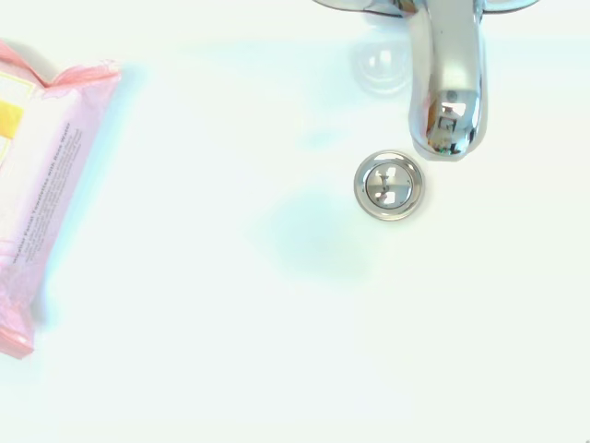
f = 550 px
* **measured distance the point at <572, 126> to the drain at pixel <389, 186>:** 171 millimetres
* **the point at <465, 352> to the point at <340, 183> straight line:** 186 millimetres
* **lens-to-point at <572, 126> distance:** 500 millimetres
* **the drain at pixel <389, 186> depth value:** 499 millimetres
